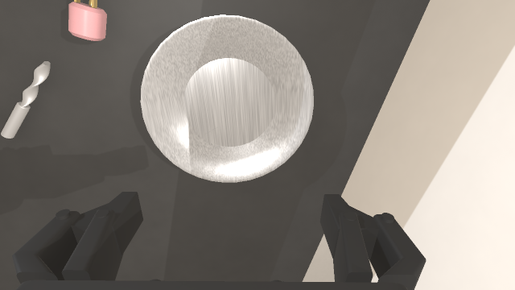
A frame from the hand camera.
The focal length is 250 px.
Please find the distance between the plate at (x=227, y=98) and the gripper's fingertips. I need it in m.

0.168 m.

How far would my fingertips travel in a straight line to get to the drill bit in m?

0.254 m.

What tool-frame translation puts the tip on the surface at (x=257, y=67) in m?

0.014 m right, 0.041 m up and 0.169 m forward.

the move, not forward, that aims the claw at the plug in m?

0.125 m left and 0.083 m up.

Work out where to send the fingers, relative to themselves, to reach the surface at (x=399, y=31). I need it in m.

0.160 m right, 0.074 m up and 0.187 m forward.

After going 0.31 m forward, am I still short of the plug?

No.

